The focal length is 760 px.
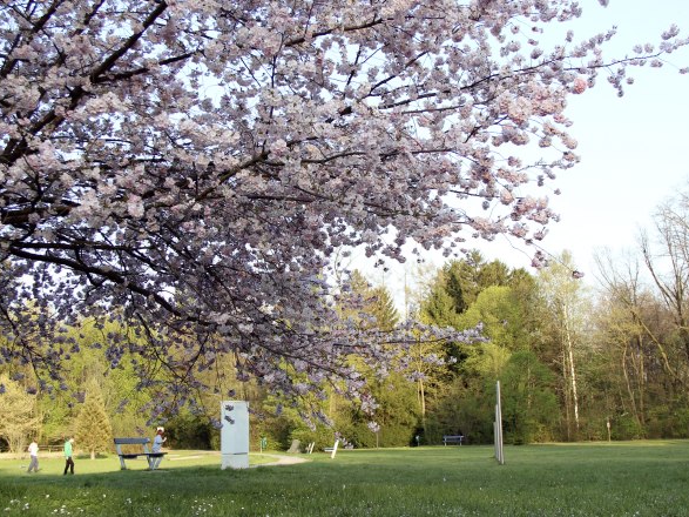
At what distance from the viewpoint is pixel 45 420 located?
46.1 m

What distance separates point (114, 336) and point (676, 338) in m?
43.0

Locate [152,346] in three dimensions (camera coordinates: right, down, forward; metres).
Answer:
(-2.10, 0.95, 8.28)

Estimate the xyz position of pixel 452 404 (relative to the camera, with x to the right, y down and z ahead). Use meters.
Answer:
(6.22, 8.42, 43.88)

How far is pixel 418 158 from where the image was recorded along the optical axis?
555 centimetres

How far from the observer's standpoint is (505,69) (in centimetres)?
580

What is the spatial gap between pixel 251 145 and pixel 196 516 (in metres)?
3.12

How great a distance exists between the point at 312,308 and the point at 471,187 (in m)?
2.21

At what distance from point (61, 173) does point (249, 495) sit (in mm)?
4424

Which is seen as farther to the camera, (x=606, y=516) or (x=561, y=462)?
(x=561, y=462)

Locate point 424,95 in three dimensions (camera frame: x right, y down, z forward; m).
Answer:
(0.61, -1.23, 5.78)

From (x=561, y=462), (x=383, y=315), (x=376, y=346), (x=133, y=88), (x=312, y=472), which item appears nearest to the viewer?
(x=133, y=88)

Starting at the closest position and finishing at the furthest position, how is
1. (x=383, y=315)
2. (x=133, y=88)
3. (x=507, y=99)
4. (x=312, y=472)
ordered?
(x=507, y=99) → (x=133, y=88) → (x=312, y=472) → (x=383, y=315)

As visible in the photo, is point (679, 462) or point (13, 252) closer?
point (13, 252)

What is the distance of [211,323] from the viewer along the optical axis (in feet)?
21.7

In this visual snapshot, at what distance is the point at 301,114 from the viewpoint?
15.8 feet

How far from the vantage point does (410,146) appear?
17.2 ft

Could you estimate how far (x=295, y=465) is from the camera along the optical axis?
19754 millimetres

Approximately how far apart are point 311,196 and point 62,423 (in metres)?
43.6

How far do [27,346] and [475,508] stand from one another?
17.4 feet

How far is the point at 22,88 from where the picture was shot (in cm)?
486

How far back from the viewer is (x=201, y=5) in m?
4.92

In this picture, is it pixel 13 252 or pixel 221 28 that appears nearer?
pixel 221 28
